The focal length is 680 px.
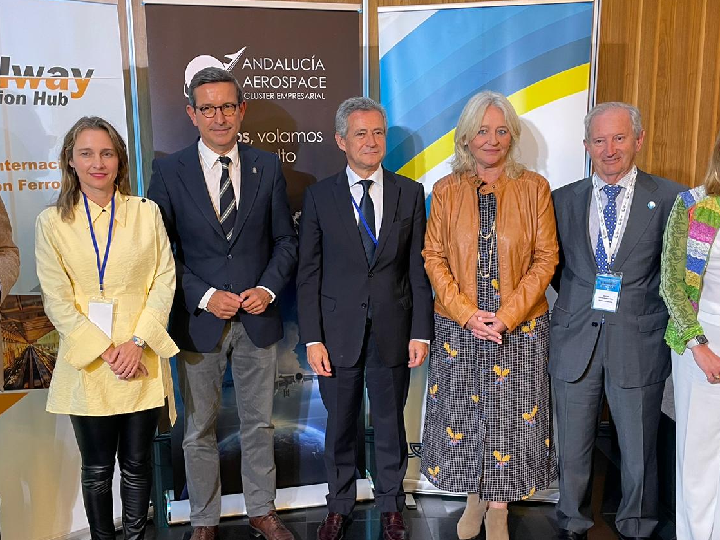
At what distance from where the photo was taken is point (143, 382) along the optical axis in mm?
2485

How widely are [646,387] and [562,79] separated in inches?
62.3

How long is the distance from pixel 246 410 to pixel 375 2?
8.18ft

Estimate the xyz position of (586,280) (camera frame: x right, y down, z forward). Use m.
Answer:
(0.90, 0.04, 2.74)

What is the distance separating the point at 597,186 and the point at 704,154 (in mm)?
1932

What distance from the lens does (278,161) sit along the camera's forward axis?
2.93 meters

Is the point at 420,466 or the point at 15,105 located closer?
the point at 15,105

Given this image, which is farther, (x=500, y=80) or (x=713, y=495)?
(x=500, y=80)

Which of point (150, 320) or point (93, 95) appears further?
point (93, 95)

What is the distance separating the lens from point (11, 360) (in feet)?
9.27

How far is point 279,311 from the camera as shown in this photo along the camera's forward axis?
295cm

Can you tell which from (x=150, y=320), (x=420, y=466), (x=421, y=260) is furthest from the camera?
(x=420, y=466)

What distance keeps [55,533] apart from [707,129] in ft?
13.9

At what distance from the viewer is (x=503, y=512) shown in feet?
9.70

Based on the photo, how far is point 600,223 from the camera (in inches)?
108

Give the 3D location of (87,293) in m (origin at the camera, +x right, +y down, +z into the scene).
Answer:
(-1.00, 0.09, 2.47)

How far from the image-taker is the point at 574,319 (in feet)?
9.06

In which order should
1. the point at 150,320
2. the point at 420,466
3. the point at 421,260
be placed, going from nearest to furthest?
the point at 150,320 < the point at 421,260 < the point at 420,466

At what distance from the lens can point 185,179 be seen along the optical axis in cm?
278

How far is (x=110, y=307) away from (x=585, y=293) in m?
1.83

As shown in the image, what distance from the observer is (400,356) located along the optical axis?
293cm

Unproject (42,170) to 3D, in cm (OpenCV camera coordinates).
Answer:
(-136, -42, 290)

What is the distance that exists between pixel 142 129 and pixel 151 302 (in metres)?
1.78
